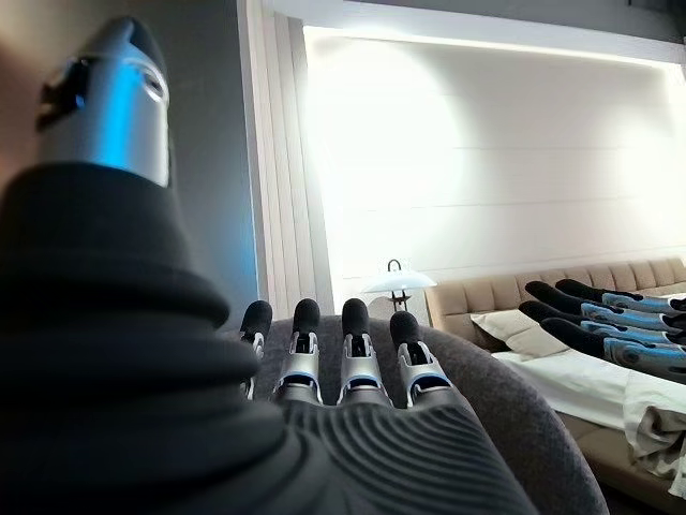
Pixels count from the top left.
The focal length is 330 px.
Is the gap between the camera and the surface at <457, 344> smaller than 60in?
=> yes
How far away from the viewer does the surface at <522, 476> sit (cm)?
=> That's 54.0cm.
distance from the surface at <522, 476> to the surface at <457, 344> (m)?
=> About 0.248m apart.
